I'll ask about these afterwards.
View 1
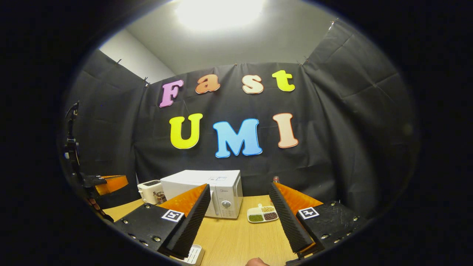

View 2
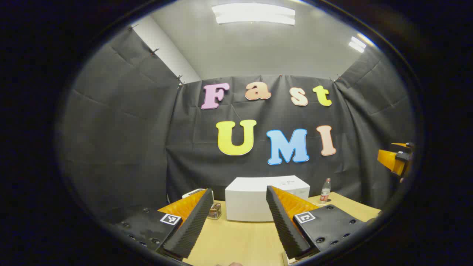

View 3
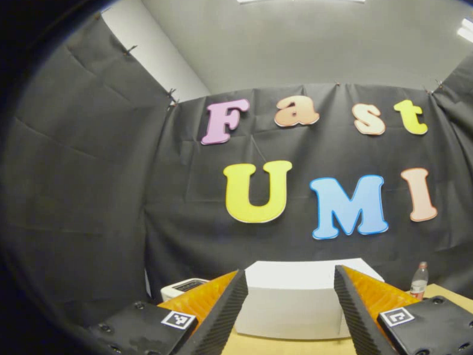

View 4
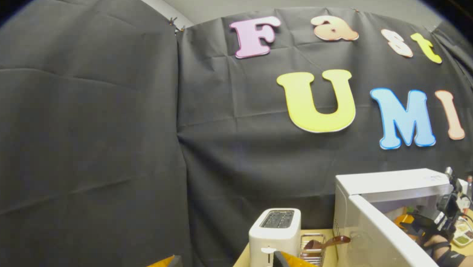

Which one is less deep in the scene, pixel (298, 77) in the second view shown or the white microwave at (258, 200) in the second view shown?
white microwave at (258, 200) in the second view shown
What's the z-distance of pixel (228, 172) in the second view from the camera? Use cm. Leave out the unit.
92.3
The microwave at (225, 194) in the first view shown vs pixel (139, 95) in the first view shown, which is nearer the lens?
microwave at (225, 194) in the first view shown
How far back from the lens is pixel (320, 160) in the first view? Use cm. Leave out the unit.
72.7
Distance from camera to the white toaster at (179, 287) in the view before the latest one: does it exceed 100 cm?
no
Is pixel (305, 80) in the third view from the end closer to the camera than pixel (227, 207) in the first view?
no
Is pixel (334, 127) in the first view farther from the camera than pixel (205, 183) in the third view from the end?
no
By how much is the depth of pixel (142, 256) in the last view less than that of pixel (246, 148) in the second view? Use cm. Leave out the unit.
46.4
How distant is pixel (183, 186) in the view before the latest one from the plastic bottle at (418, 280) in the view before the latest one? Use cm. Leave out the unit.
123.1
